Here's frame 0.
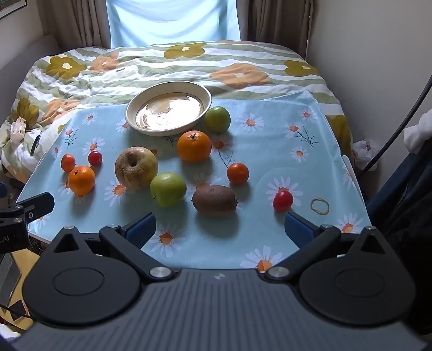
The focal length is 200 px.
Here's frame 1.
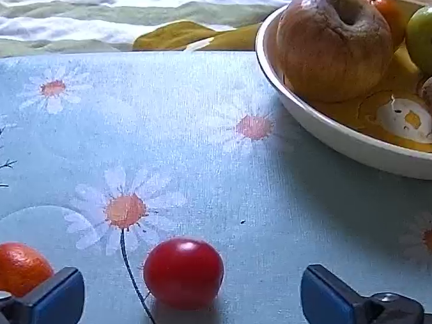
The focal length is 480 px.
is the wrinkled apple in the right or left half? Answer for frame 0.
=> left
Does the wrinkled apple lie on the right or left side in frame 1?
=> right
